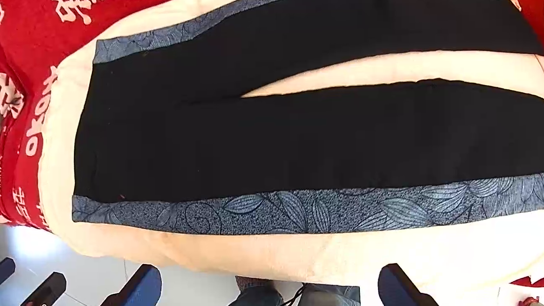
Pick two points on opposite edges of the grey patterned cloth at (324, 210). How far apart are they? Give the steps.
Physical size: about 4.8 cm
Edges: (324, 190), (326, 232)
Size in pixels = sqrt((326 - 324)^2 + (232 - 190)^2) = 42 px
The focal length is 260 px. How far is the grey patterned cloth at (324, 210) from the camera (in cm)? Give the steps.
Depth = focal length * physical size / size in pixels = 260 * 4.8 / 42 = 29.7 cm
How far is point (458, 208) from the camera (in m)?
0.230
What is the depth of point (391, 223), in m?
0.257
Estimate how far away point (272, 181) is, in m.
0.297
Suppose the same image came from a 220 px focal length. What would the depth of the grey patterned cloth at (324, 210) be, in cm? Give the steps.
Depth = focal length * physical size / size in pixels = 220 * 4.8 / 42 = 25.1 cm
